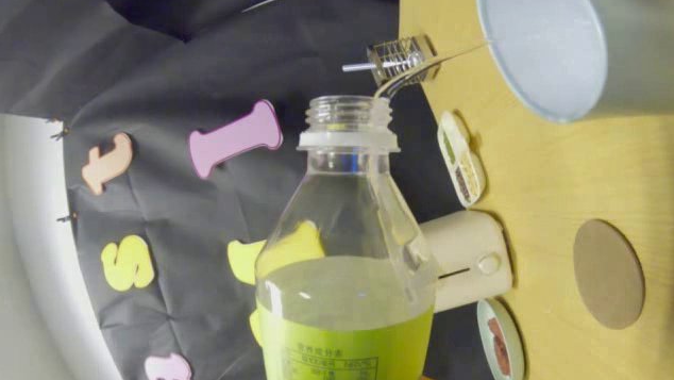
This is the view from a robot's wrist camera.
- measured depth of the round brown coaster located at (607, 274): 21.8 centimetres
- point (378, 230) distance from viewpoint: 9.1 centimetres
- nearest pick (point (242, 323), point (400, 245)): point (400, 245)
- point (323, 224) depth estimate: 9.2 centimetres
